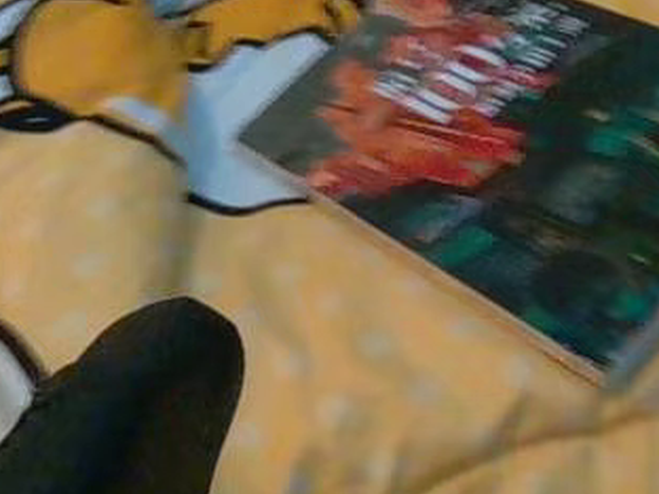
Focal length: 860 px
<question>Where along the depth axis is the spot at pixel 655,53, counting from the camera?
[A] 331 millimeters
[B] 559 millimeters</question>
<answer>[A] 331 millimeters</answer>
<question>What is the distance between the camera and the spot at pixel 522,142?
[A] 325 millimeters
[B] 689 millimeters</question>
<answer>[A] 325 millimeters</answer>
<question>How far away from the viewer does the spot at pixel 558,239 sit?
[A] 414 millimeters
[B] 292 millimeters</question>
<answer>[B] 292 millimeters</answer>
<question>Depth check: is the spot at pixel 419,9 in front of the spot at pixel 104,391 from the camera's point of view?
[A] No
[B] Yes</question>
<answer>[A] No</answer>
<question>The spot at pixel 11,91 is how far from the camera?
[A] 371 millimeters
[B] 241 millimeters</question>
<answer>[A] 371 millimeters</answer>
